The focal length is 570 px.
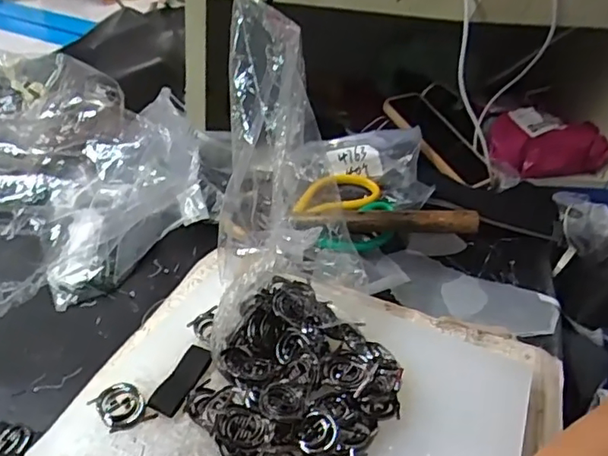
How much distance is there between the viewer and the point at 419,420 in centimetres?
36.5

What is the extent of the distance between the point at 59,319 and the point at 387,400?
28.5 cm

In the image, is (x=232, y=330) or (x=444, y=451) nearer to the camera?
(x=444, y=451)

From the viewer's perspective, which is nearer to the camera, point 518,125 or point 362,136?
point 362,136

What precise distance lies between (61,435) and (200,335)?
0.11 m

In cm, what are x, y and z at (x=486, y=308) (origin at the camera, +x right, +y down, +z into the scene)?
(17.2, 7.6, 53.3)

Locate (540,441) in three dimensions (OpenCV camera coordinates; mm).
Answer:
(165, 149, 393)

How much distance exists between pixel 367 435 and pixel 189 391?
11.4cm

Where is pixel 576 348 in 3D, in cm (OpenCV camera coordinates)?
(26.4, 11.7, 54.9)

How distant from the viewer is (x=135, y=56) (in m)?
0.84

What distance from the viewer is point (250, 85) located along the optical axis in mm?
363

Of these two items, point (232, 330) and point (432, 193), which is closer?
point (232, 330)

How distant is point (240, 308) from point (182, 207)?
0.700 ft

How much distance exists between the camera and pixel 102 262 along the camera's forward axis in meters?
0.50

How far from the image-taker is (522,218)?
665mm

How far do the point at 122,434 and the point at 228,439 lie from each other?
0.212 ft

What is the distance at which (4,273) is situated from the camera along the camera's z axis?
49.0cm

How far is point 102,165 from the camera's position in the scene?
41.4 centimetres

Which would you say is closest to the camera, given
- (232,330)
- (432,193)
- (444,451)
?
(444,451)

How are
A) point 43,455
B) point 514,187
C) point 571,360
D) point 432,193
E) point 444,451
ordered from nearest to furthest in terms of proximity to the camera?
point 43,455 < point 444,451 < point 571,360 < point 432,193 < point 514,187

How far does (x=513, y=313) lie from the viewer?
0.54 meters

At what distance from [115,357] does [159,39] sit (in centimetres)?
63.2

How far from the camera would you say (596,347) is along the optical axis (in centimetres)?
55.3
